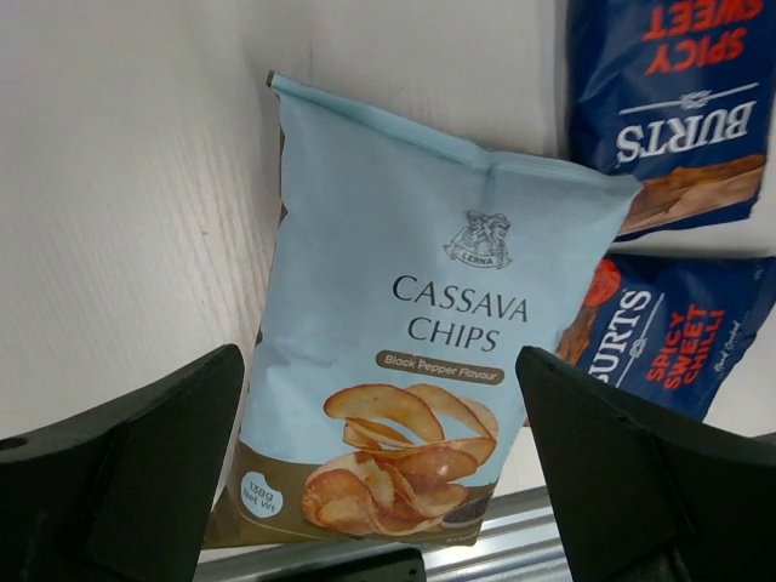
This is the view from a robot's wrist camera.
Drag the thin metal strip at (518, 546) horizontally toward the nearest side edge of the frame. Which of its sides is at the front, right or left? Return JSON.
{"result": "right"}
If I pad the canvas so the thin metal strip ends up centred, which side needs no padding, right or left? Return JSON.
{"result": "left"}
